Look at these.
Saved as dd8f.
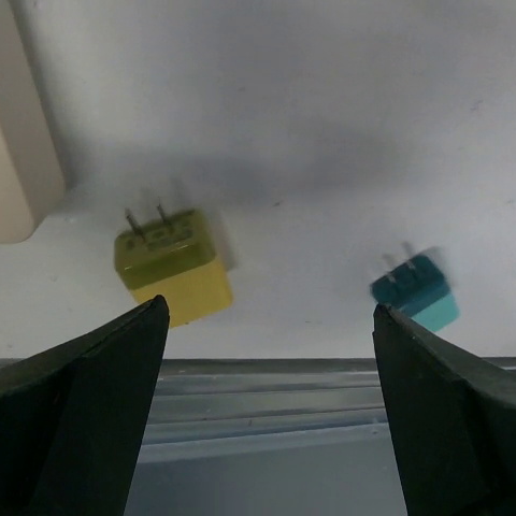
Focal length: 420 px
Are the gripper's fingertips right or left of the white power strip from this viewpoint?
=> right
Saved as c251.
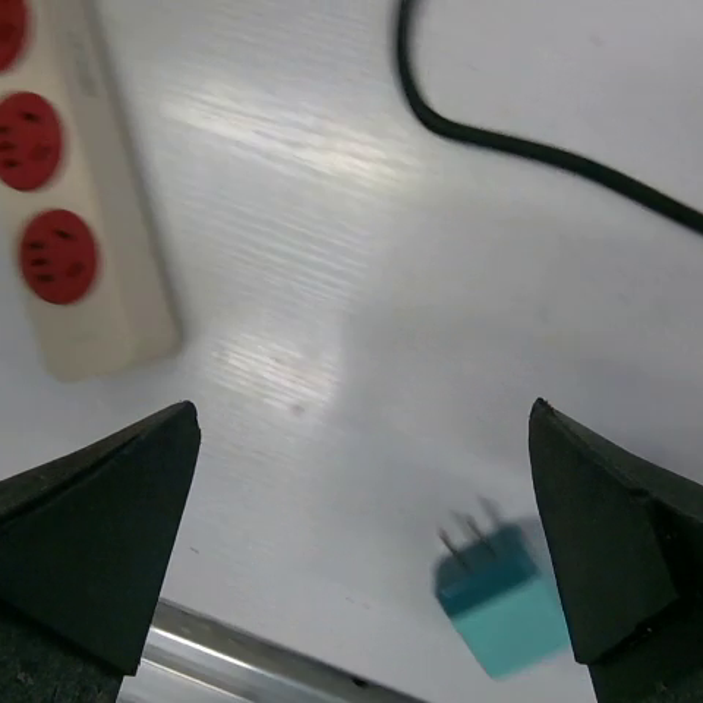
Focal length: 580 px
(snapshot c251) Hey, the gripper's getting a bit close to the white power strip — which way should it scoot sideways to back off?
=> right
